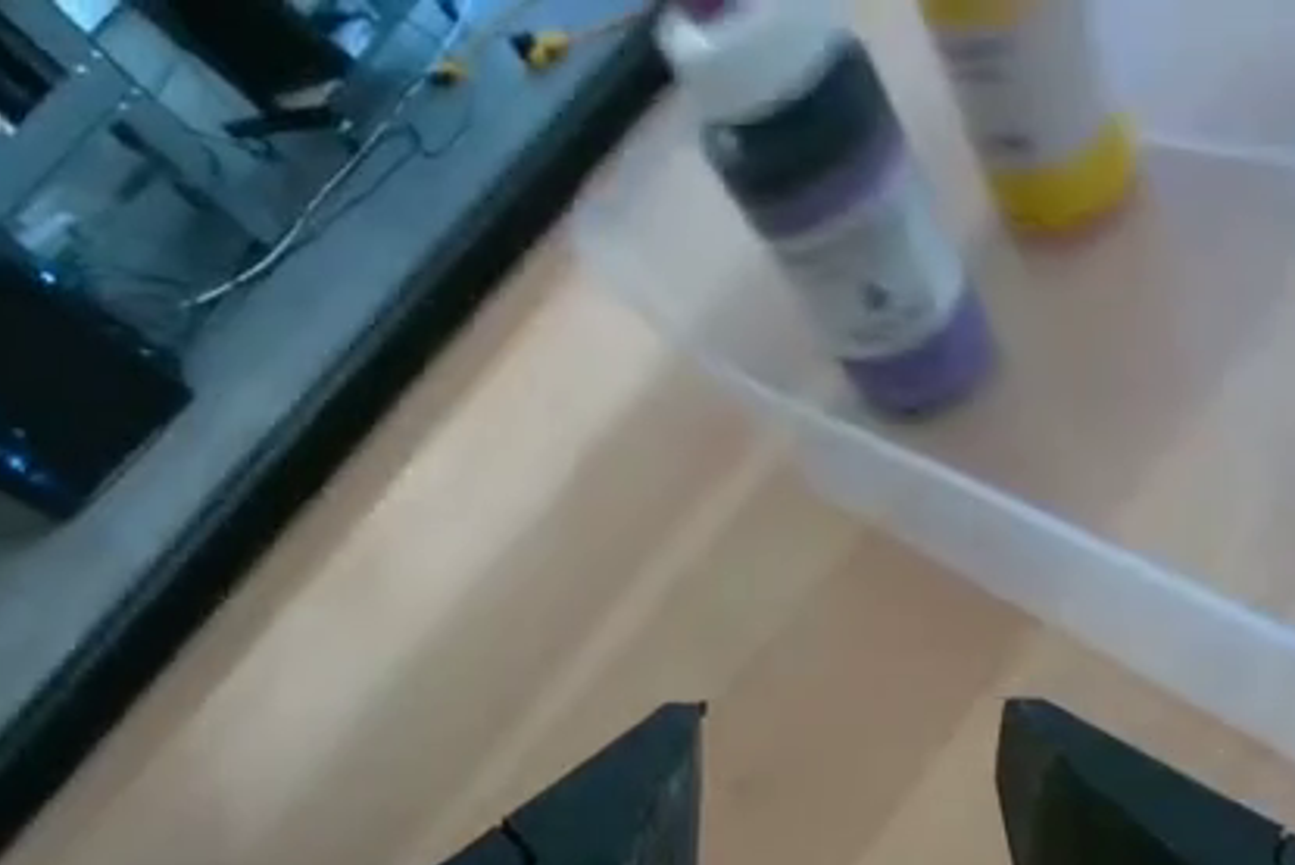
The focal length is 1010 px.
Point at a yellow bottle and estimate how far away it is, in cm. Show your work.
Position in the image: (1053, 138)
Edge pixels: (967, 127), (1099, 77)
Span in pixels = sqrt((1099 - 967)^2 + (127 - 77)^2) = 141 px
True span: about 3.0 cm
Distance from the camera = focal length * true span / span in pixels = 1010 * 3.0 / 141 = 21.5 cm
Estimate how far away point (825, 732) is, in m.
0.212
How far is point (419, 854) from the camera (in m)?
0.245
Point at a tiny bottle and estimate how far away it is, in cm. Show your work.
Position in the image: (803, 135)
Edge pixels: (758, 229), (908, 159)
Span in pixels = sqrt((908 - 758)^2 + (229 - 159)^2) = 166 px
True span: about 3.3 cm
Distance from the camera = focal length * true span / span in pixels = 1010 * 3.3 / 166 = 20.1 cm
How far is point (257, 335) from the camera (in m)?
2.261
